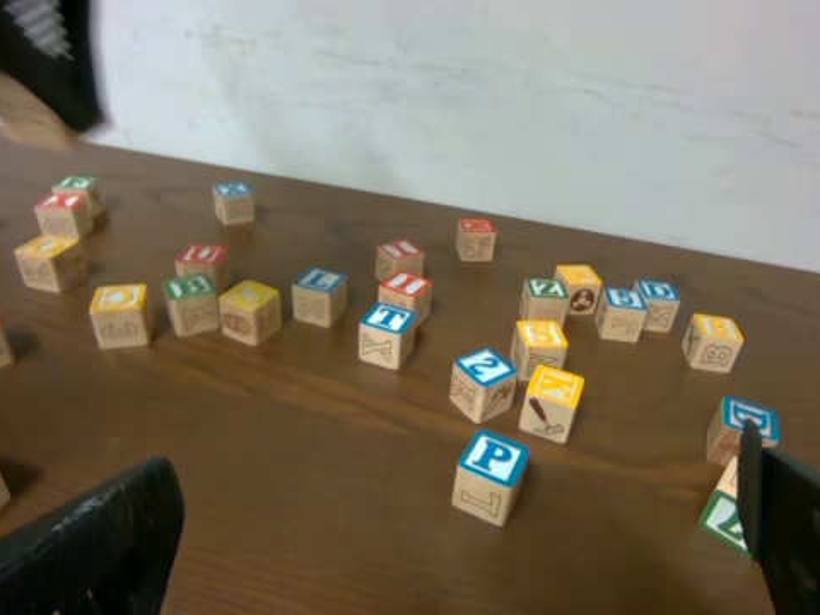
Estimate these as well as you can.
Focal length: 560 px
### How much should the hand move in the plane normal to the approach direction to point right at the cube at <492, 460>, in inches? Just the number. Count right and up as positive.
(0.7, -4.5)

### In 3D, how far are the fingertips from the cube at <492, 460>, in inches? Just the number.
7.3

